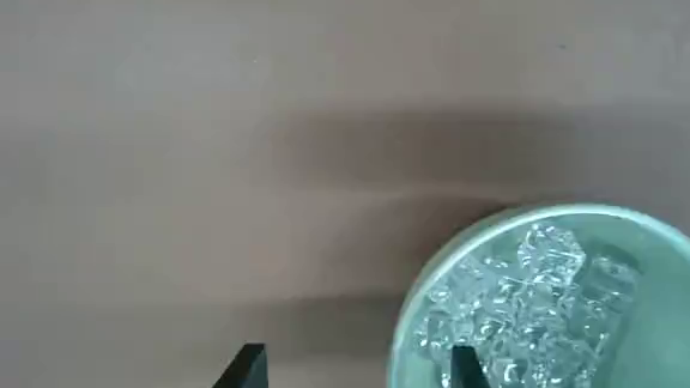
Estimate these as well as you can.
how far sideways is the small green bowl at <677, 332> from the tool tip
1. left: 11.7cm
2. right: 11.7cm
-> 2.
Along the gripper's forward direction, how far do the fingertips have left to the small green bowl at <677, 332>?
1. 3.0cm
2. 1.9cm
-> 2.
